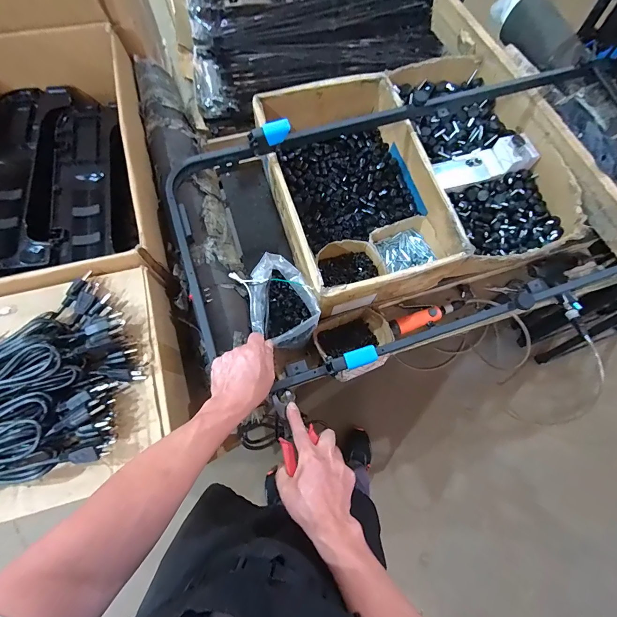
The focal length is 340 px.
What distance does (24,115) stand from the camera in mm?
776

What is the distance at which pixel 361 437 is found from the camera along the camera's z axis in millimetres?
1380

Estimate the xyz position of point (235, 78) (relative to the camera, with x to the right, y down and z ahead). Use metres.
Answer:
(-0.316, -0.999, 1.453)

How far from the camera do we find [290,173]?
0.888m

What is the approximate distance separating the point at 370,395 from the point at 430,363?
296mm

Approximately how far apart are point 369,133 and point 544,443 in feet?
4.582

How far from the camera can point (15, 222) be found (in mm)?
697

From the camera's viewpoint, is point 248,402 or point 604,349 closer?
point 248,402

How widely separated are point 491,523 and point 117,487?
155.8 centimetres

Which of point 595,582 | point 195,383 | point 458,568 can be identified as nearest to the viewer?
point 195,383

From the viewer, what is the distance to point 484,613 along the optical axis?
4.098 ft

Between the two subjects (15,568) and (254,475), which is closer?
(15,568)

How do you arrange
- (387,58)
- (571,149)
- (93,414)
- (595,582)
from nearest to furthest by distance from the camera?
1. (93,414)
2. (571,149)
3. (595,582)
4. (387,58)

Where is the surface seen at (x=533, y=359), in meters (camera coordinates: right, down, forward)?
(1.009, 0.230, 1.503)

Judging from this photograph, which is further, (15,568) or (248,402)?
(248,402)

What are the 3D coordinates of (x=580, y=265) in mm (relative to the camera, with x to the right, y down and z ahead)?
(761, -121, 938)

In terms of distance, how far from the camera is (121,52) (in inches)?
29.15

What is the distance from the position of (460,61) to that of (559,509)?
154.3 cm

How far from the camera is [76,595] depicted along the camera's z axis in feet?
0.982

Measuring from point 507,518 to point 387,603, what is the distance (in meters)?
1.312

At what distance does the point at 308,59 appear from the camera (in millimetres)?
1407

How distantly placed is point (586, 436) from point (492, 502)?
1.499 feet

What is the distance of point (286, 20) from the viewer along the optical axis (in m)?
1.268
